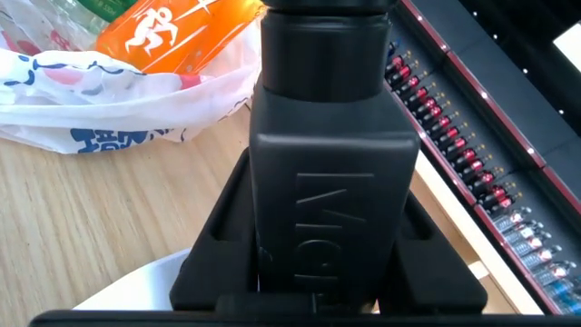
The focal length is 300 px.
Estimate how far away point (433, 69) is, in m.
1.97
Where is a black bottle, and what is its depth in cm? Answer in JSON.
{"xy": [323, 205], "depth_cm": 6.3}
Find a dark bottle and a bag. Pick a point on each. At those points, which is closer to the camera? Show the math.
Dark bottle: at (531, 244), depth: about 167.3 cm
Bag: at (83, 104), depth: about 14.4 cm
Comparison: 14.4 < 167.3
Answer: bag
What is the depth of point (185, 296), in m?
0.06
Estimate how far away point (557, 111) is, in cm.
178.5
